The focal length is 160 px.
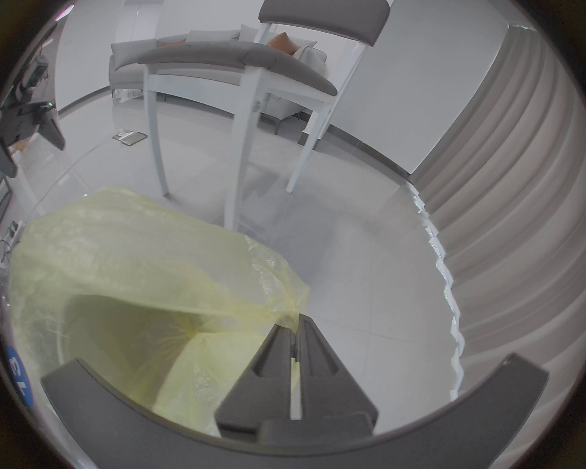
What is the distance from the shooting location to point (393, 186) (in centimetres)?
129.5

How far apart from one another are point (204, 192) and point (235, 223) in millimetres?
296

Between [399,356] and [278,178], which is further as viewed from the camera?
[278,178]

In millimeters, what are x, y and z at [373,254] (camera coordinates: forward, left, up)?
(650, -352, -84)

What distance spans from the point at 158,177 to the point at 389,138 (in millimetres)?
1998

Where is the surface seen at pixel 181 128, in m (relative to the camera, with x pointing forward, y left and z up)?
(0.770, 0.722, 0.691)

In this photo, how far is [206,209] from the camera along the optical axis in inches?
19.93

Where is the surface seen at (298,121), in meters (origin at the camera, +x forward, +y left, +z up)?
(1.485, -0.054, 1.226)

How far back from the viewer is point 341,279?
0.52 meters

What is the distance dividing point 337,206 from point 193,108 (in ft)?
4.86

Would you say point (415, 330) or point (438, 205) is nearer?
point (415, 330)

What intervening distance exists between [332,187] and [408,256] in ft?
1.88

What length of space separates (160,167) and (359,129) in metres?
1.82

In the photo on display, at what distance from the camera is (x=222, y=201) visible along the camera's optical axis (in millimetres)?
547

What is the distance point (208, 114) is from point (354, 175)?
4.139 ft

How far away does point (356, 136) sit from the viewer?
1.53m

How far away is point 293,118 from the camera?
1.52m

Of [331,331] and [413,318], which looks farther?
[413,318]

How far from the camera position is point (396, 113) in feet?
3.87

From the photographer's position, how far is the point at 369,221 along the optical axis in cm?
78.9

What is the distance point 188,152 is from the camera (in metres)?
0.65

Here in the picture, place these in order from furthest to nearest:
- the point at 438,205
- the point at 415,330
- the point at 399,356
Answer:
the point at 438,205, the point at 415,330, the point at 399,356

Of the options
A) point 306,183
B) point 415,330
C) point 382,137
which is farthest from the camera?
point 382,137
